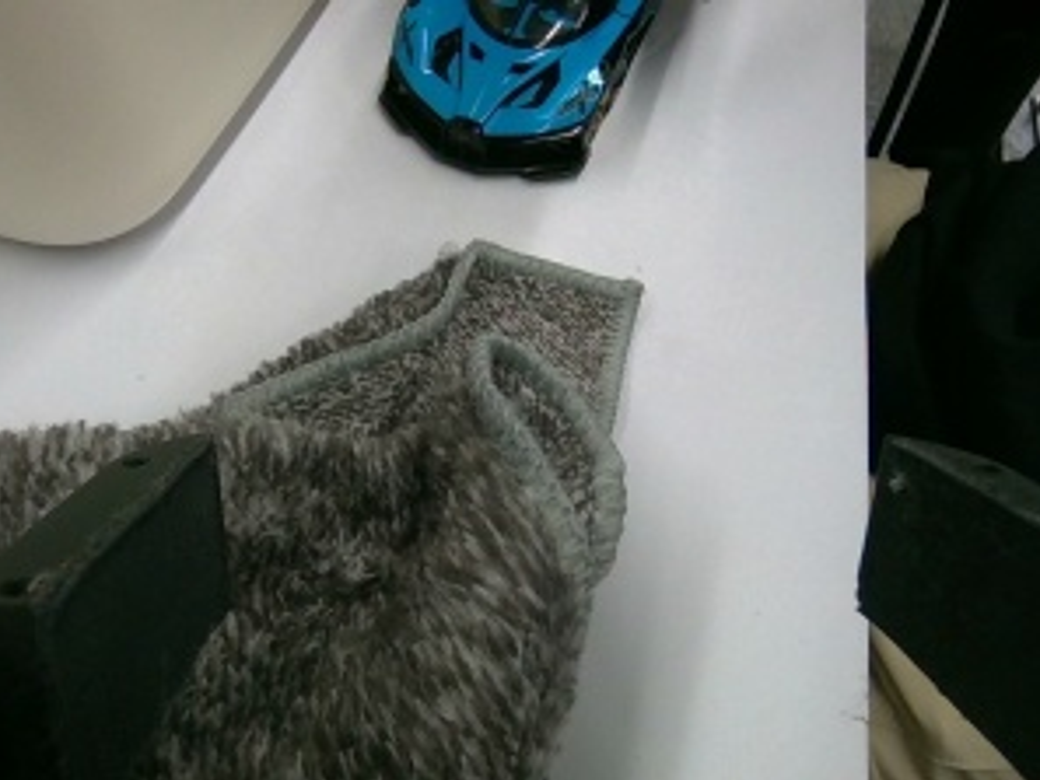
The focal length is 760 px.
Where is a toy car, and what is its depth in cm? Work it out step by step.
Position in the image: (509, 68)
Edges: (383, 89), (618, 89)
Apparent size = 618 - 383 = 235 px
Real size ~ 7.1 cm
Distance from the camera = focal length * real size / apparent size = 760 * 7.1 / 235 = 23.0 cm
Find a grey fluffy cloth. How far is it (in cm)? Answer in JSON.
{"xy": [421, 459], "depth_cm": 14.6}
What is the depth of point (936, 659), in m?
0.08
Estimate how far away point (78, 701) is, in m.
0.06
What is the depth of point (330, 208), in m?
0.22
